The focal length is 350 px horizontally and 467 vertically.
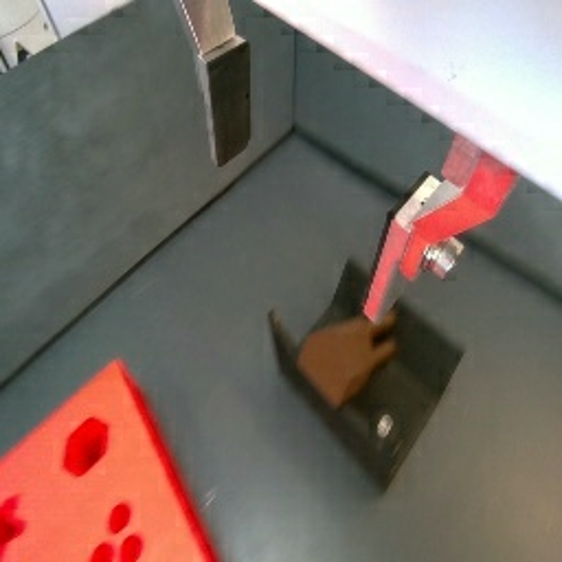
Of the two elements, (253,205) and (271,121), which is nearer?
(253,205)

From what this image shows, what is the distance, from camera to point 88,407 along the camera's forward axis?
0.287 meters

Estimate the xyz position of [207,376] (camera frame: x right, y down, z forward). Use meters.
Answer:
(-0.067, 0.070, 0.343)

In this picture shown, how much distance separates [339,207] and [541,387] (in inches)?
9.63

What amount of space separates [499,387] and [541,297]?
9.3 centimetres

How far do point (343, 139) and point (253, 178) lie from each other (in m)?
0.129

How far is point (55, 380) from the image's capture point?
366 mm

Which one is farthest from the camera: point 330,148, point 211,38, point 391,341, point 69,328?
point 330,148

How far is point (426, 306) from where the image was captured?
0.345m

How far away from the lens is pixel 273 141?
1.633 feet

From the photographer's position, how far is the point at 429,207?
0.319ft

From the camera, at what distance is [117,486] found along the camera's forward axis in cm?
25.2

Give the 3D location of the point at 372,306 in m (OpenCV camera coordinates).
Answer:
(0.036, 0.006, 0.127)

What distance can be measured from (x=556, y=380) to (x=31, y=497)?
0.430m

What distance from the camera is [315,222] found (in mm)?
423

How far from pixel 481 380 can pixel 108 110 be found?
455mm

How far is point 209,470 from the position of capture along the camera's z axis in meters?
0.298

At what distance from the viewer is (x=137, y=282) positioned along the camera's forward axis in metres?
0.418

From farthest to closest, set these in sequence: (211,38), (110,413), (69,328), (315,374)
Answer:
(69,328) > (110,413) > (315,374) > (211,38)

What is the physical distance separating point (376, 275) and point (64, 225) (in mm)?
390

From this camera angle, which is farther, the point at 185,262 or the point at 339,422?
the point at 185,262

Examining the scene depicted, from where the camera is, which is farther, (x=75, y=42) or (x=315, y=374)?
(x=75, y=42)

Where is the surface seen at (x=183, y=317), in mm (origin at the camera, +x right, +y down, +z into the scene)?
(-101, 28, 383)
